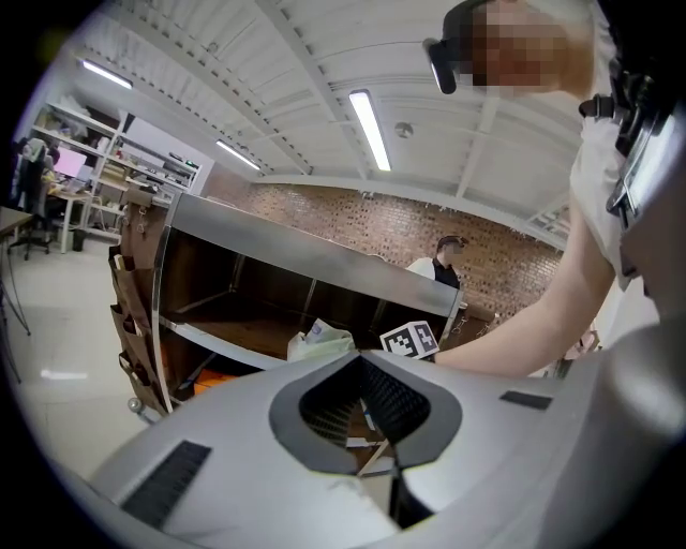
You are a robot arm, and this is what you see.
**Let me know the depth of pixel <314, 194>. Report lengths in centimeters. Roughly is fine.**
The camera is 287 centimeters from pixel <314, 194>.

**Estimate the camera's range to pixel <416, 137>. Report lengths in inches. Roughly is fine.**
I'd estimate 60 inches.

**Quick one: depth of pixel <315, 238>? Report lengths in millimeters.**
Roughly 306 millimeters from the viewpoint.

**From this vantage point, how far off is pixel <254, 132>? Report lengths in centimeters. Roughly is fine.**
Pixel <254, 132> sits about 196 centimeters away.

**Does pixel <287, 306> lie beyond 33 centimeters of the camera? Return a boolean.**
True

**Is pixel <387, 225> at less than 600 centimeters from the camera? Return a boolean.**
True

